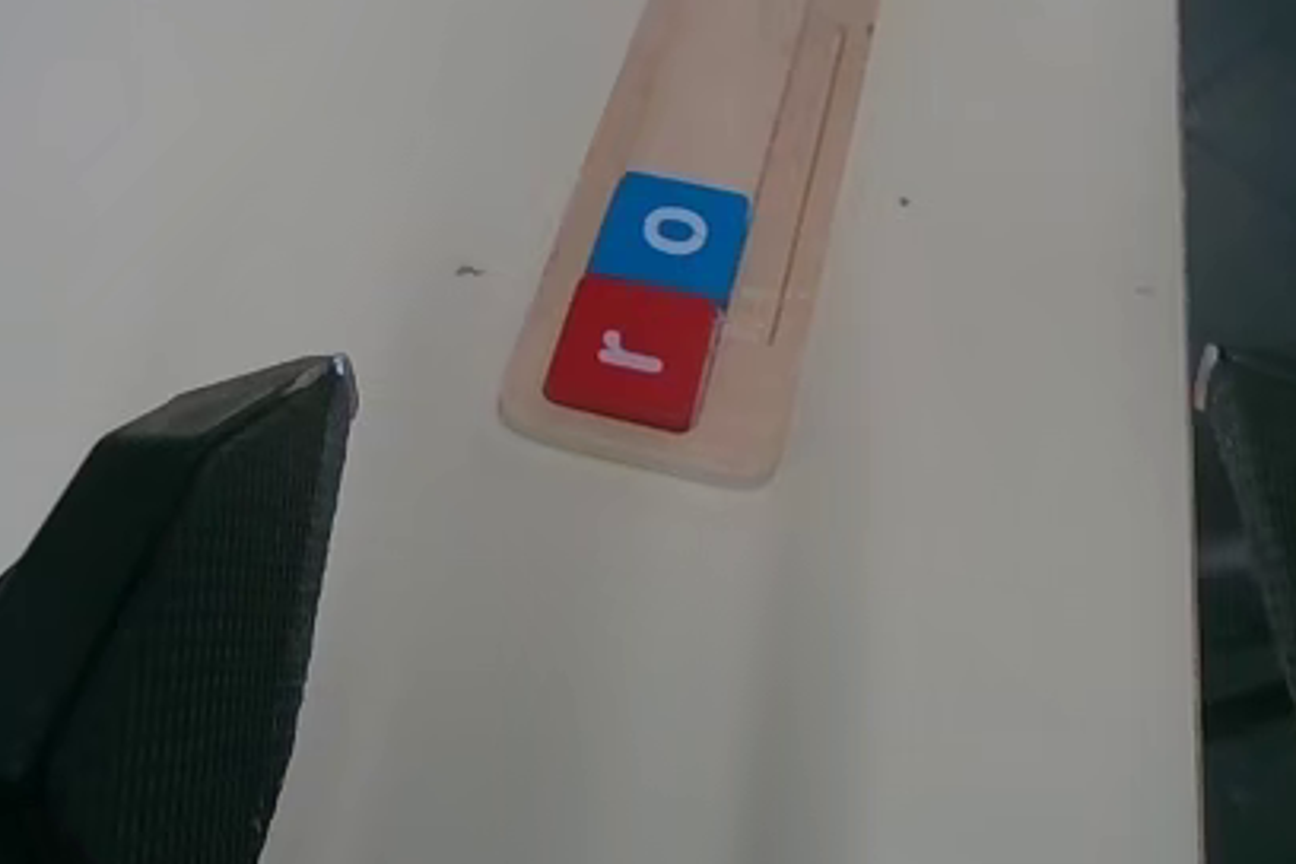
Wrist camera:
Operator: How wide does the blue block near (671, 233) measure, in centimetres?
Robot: 3.3 cm
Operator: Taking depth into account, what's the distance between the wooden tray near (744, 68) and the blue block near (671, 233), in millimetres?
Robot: 65 mm
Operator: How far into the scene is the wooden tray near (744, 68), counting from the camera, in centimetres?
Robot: 33.5 cm
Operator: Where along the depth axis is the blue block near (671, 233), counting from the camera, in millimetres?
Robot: 293 mm
